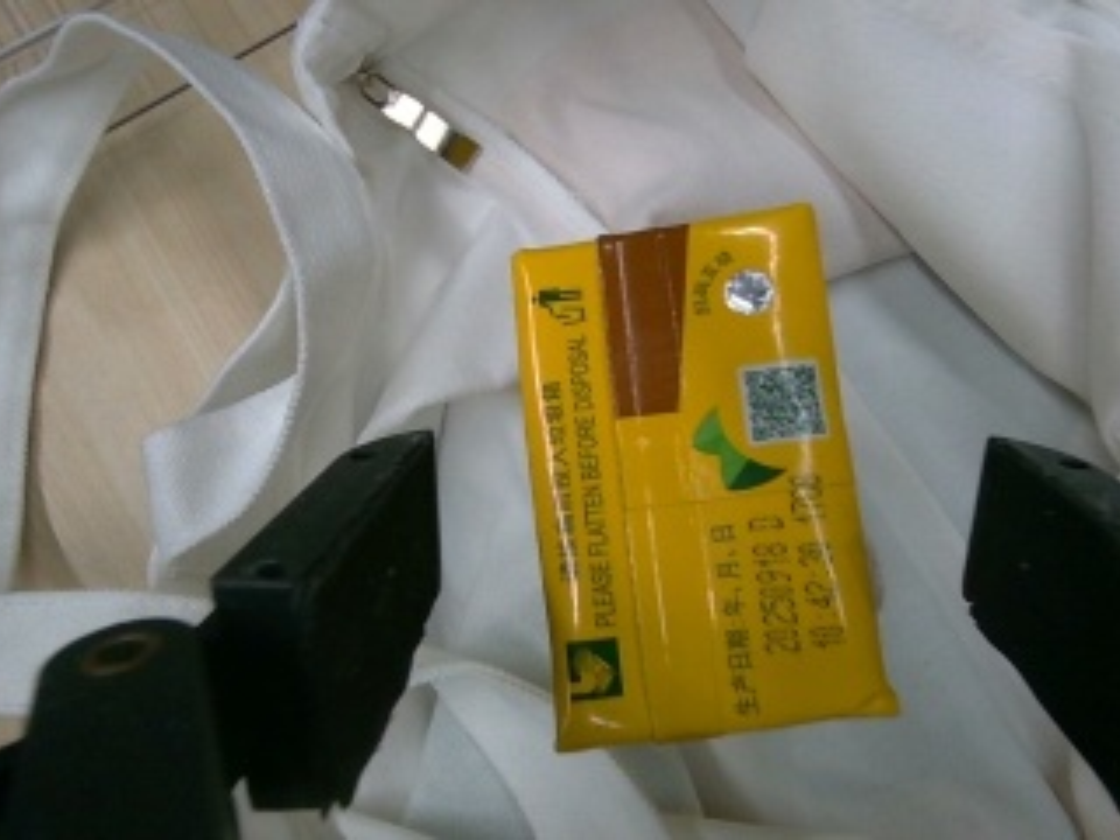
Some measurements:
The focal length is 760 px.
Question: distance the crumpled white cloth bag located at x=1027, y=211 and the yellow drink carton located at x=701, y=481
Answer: Around 5.3 inches

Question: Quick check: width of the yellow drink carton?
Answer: Around 1.5 inches

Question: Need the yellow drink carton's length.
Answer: Around 2.4 inches

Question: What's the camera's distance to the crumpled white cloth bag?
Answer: Around 7.0 inches

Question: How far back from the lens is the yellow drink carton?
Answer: Around 3.6 inches

